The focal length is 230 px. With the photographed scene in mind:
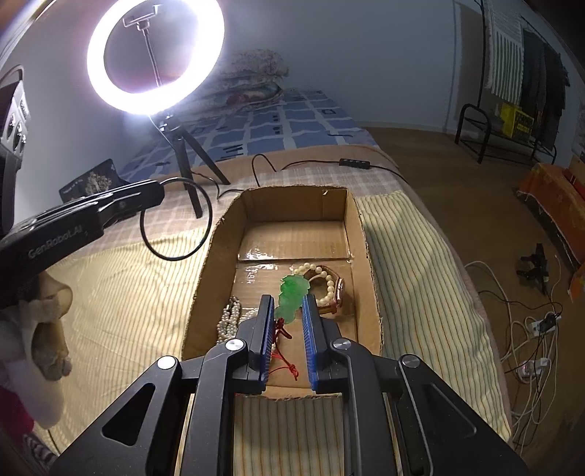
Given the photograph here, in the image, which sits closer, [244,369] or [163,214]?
[244,369]

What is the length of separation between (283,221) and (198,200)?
182 mm

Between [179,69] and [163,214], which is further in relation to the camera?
[163,214]

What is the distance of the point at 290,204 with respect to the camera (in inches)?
13.16

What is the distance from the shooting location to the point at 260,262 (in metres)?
0.304

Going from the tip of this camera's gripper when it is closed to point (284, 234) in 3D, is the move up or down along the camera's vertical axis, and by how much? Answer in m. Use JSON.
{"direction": "up", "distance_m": 0.049}

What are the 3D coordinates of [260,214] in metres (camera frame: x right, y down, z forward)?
(-0.043, -0.045, 0.349)

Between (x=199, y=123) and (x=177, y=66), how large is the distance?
818mm

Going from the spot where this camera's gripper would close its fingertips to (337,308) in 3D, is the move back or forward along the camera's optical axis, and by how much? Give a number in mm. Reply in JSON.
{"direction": "forward", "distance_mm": 113}

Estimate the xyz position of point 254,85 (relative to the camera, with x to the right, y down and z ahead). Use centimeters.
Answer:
(-15.6, -74.9, 87.2)

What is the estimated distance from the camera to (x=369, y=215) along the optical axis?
34.4 cm

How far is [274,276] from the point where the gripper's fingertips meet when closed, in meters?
0.161

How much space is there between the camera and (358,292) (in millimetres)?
242

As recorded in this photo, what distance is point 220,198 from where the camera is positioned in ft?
1.432

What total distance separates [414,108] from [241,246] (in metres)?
1.845

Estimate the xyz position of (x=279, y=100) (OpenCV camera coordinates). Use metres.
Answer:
(-0.043, -0.748, 1.016)

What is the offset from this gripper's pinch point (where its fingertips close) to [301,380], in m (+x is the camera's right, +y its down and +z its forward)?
(0.013, 0.102, 0.068)

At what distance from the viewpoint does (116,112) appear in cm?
67.3

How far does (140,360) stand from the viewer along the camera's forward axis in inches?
8.67

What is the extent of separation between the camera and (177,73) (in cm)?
25.6

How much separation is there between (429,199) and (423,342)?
0.914 meters

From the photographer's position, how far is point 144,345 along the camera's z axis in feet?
0.772

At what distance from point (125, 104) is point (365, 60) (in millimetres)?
1576

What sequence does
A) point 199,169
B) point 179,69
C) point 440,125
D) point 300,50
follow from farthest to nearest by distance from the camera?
point 440,125, point 300,50, point 199,169, point 179,69

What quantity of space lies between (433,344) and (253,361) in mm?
234

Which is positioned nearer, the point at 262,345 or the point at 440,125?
the point at 262,345

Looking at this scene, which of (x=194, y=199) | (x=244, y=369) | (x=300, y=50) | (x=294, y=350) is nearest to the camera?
(x=244, y=369)
